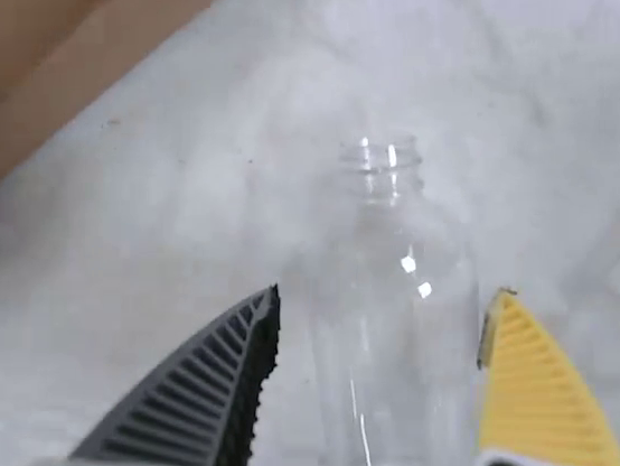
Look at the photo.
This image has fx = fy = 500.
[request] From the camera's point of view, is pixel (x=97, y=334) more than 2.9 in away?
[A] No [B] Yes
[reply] [B]
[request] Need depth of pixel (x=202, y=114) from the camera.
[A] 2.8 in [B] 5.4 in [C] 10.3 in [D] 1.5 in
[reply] [B]
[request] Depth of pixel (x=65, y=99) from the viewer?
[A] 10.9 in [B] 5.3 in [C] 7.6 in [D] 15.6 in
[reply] [B]
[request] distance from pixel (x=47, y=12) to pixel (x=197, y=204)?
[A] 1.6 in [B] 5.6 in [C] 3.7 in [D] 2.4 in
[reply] [D]
